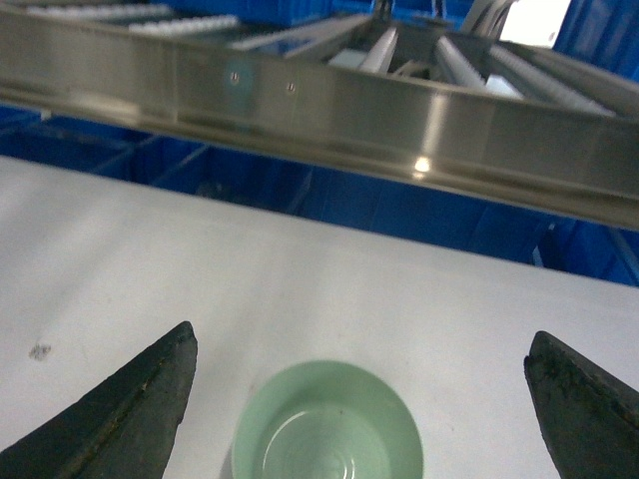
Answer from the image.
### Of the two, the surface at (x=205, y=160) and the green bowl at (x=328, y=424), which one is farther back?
surface at (x=205, y=160)

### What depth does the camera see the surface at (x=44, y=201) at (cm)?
46.7

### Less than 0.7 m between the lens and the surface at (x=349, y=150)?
yes

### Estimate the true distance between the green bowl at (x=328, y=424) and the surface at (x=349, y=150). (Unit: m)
0.264

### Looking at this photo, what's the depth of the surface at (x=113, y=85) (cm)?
42.2

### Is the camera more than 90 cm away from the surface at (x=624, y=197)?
no

